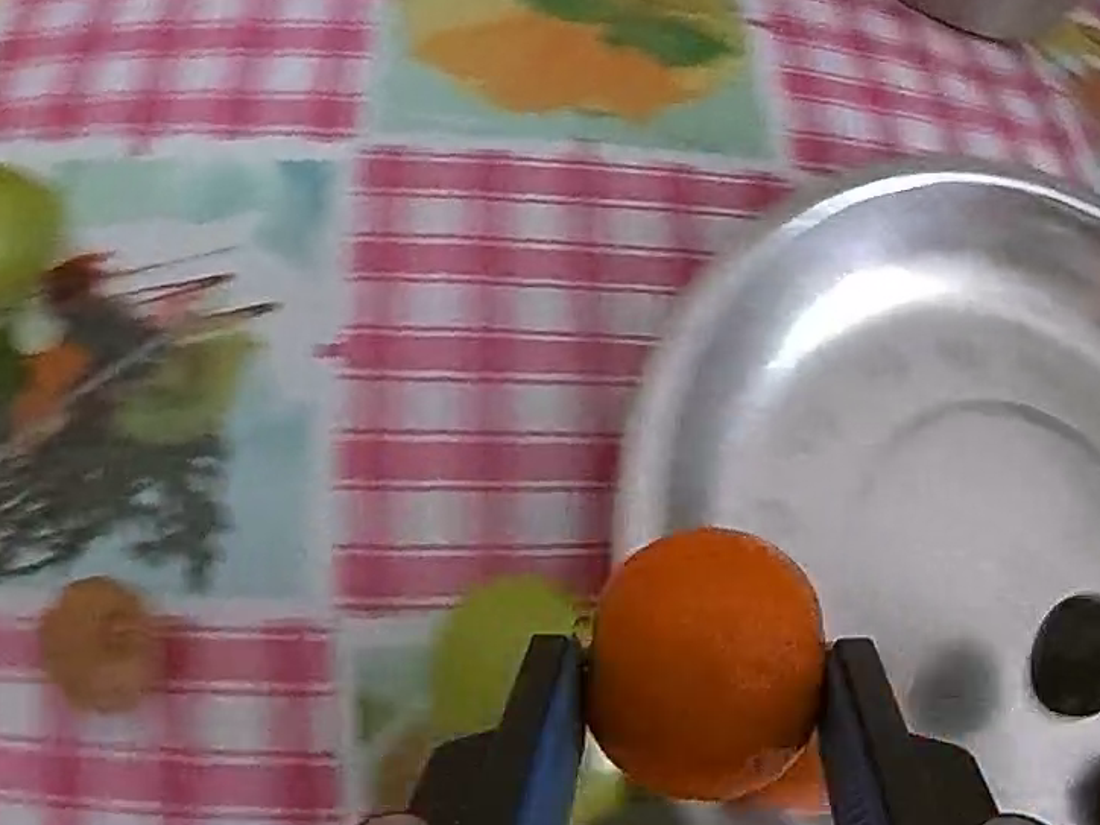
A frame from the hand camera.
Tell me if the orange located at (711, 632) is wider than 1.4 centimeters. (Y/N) Y
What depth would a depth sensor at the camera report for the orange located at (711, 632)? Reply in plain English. Approximately 11.0 centimeters.
